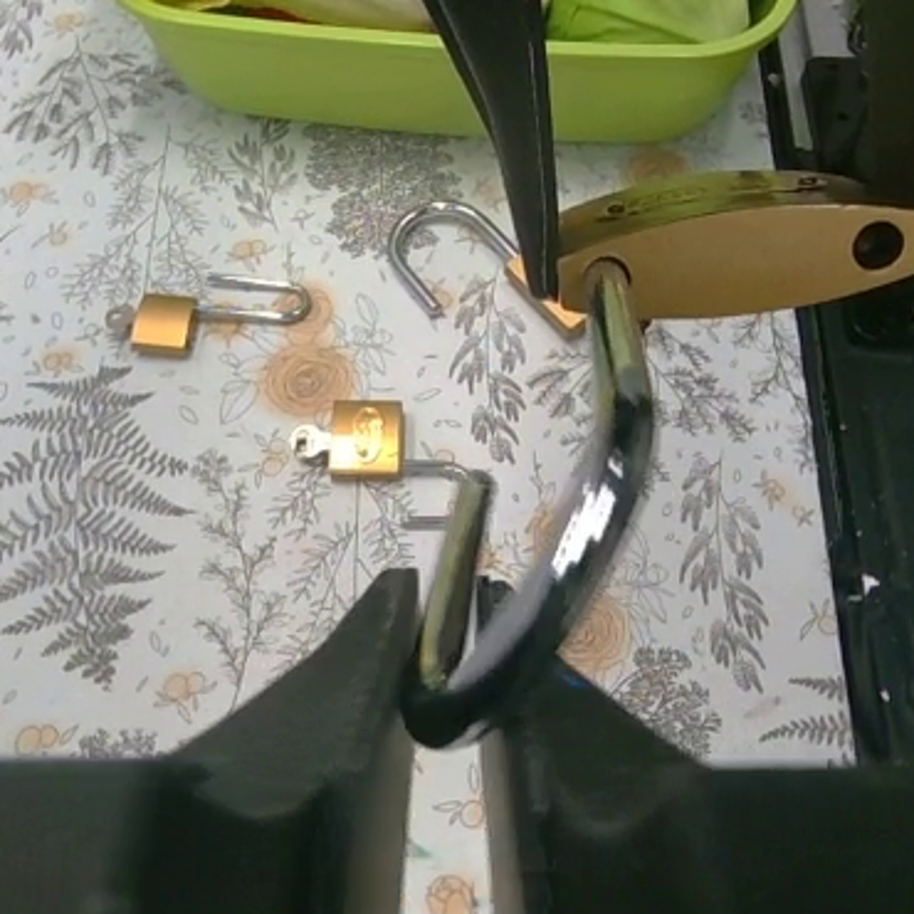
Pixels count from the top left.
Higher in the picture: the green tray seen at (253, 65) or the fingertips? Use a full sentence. In the picture, the green tray seen at (253, 65) appears higher than the fingertips.
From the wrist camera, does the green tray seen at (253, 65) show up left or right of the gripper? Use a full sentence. To grasp the green tray seen at (253, 65), the jaws have to slide left.
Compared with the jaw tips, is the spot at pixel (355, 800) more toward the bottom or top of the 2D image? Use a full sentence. The spot at pixel (355, 800) is nearer the bottom of the 2D image than the jaw tips.
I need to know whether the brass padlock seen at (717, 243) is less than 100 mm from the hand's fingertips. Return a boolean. True
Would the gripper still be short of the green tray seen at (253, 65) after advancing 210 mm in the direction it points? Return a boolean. True
